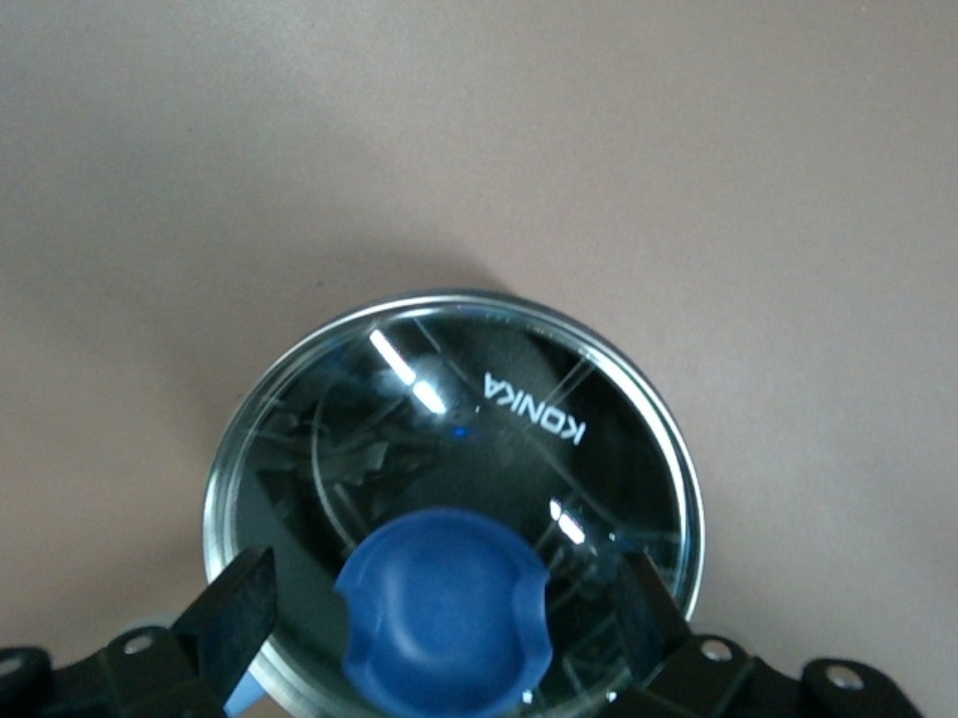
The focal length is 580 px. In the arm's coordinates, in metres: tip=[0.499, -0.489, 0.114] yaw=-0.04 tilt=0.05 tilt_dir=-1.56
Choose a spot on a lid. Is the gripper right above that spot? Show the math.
Lid: at (476, 403)
Going straight down, the gripper lands at: (447, 584)
Error right in the image ≈ 0.009 m
Error up in the image ≈ 0.044 m
Image right, in the arm's axes = (cos(yaw), sin(yaw)) = (cos(-0.04), sin(-0.04)) = (0.999, -0.040)
Image up, in the arm's axes = (-sin(yaw), cos(yaw)) = (0.040, 0.999)
Move = error right · image right + error up · image up = 0.009 · (0.999, -0.040) + 0.044 · (0.040, 0.999) = (0.011, 0.044) m
Goal = tip + move = (0.499, -0.489) + (0.011, 0.044) = (0.510, -0.445) m
Length of the move = √(0.011² + 0.044²) = 0.045 m
Lined up (within 0.02 m)? 0.045 ≥ 0.02, so no
